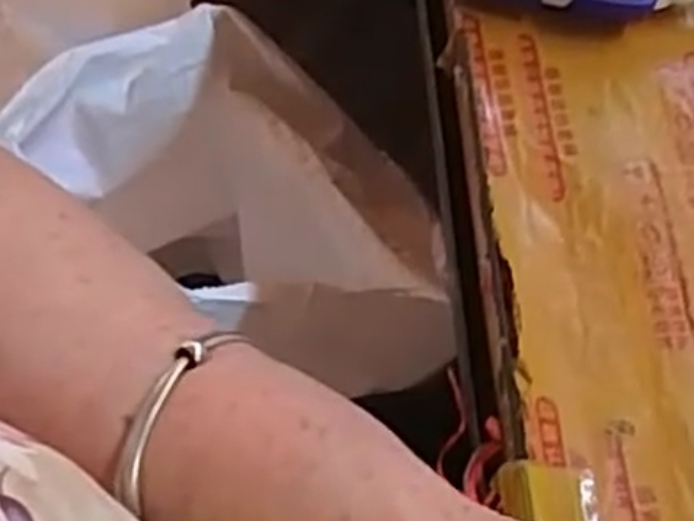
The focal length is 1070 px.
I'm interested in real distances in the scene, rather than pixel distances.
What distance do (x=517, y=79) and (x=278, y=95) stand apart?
309 mm

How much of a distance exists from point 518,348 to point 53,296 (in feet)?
0.471

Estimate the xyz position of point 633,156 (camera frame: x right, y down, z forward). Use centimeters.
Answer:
(10.5, -3.8, 39.0)

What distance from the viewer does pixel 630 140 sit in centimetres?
39.6

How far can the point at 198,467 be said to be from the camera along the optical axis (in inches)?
9.86

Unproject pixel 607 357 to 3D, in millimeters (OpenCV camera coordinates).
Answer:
(84, 31, 343)

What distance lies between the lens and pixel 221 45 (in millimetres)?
697

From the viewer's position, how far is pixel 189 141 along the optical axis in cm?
69.6

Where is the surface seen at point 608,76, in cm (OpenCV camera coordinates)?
(10.1, -7.1, 41.5)

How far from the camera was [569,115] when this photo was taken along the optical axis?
1.326ft

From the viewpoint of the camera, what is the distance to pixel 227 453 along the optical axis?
0.246 m

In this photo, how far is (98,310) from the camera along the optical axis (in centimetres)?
28.2

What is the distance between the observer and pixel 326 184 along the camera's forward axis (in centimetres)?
65.0

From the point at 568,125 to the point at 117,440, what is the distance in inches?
8.63

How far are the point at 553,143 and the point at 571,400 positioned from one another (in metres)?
0.108

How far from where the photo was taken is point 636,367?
13.47 inches
